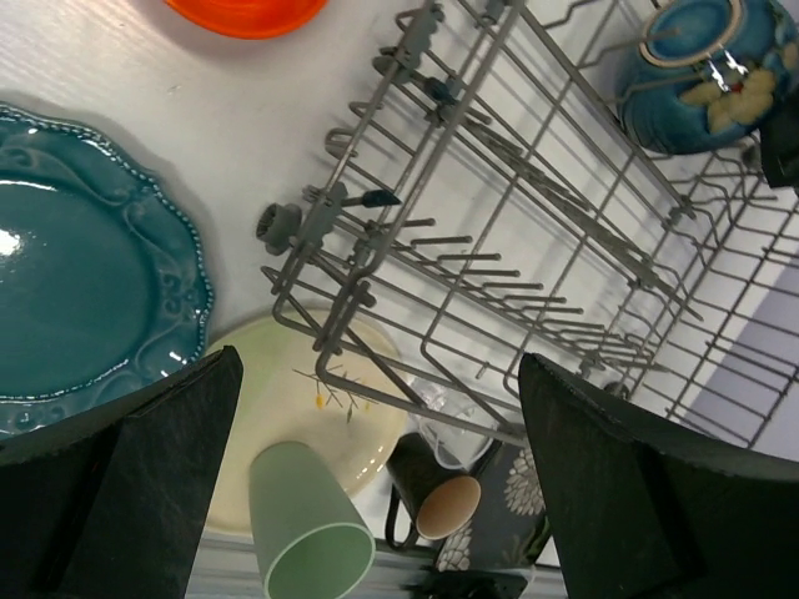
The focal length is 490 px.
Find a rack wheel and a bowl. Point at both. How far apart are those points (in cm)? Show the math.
Rack wheel: pixel (279, 224), depth ≈ 30.1 cm
Bowl: pixel (714, 63), depth ≈ 32.1 cm
Offset across the image ≈ 30.5 cm
Depth offset = 32.1 − 30.1 = 2.0 cm
Straight-line distance = √(offset across the image² + depth offset²) = √(30.5² + 2.0²) = 30.6 cm
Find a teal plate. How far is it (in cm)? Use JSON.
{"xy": [106, 296], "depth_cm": 29.9}
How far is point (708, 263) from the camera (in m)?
0.564
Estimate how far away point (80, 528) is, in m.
0.075
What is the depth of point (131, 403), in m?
0.100
